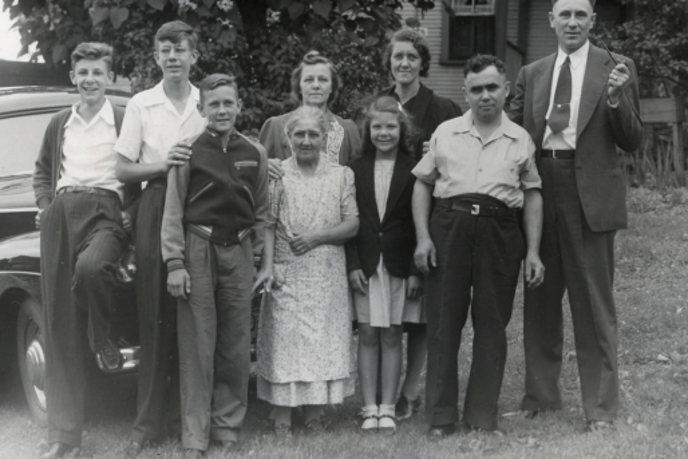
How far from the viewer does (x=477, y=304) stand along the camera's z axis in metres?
5.03

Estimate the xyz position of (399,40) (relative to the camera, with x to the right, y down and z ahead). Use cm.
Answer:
(30, -104, 552)

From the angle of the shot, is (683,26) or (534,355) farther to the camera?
(683,26)

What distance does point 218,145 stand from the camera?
481 cm

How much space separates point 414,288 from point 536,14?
521 inches

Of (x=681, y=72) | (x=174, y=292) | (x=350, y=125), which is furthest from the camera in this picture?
(x=681, y=72)

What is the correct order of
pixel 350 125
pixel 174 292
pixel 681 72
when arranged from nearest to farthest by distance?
pixel 174 292, pixel 350 125, pixel 681 72

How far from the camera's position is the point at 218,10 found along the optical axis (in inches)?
334

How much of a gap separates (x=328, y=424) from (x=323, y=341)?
51 centimetres

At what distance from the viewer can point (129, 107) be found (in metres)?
4.84

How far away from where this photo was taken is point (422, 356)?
5522 millimetres

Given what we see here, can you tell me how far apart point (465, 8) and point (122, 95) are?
11687mm

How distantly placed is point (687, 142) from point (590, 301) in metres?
10.1

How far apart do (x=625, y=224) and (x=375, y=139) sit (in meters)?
1.36

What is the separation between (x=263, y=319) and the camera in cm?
528

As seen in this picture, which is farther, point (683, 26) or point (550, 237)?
point (683, 26)

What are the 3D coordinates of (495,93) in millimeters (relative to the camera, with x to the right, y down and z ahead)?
(753, -677, 4995)

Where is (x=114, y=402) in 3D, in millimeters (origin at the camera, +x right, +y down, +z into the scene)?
(-1404, 1056, 6151)

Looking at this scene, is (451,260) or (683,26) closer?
(451,260)

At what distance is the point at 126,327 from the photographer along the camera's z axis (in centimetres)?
514

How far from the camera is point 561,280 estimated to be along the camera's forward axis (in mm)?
5274

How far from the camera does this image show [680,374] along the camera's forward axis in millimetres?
6103

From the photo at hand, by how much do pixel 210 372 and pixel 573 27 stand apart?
98.1 inches
